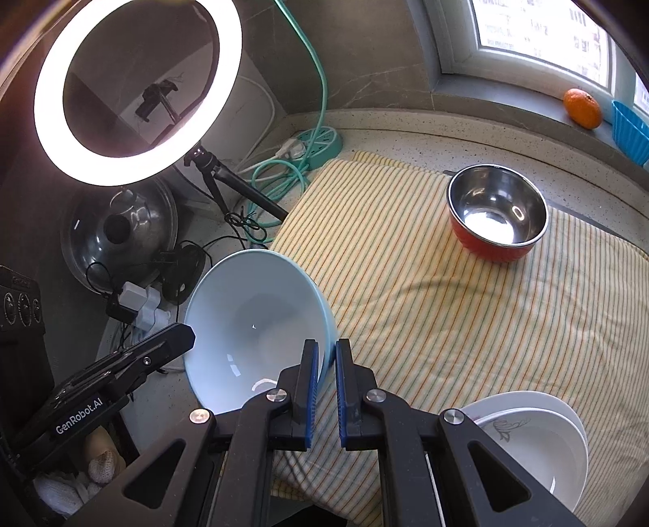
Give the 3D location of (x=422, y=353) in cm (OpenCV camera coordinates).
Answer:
(9.2, 6.9, 22.2)

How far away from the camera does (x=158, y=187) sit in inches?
18.37

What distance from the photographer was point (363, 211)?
314 millimetres

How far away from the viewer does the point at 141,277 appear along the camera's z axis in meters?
0.476

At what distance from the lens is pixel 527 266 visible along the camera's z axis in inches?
7.99

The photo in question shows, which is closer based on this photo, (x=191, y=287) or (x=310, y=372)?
(x=310, y=372)

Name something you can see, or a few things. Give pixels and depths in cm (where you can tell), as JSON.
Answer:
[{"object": "teal power strip", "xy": [320, 142]}, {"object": "steel lid", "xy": [121, 231], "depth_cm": 38.7}, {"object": "ring light", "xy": [129, 89]}, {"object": "cloth", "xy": [446, 316], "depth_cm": 22.3}]

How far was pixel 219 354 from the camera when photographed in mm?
160

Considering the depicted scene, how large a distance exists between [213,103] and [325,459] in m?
0.433

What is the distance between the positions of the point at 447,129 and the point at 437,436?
0.460 metres

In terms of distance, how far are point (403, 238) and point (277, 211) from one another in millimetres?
196

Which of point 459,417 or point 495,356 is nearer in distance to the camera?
point 459,417

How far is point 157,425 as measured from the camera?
0.345m

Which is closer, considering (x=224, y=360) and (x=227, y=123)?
(x=224, y=360)

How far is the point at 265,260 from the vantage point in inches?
5.72

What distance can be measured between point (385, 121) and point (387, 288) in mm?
350

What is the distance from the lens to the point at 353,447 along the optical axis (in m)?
0.065

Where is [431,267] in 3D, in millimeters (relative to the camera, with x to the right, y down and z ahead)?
(111, -14, 247)
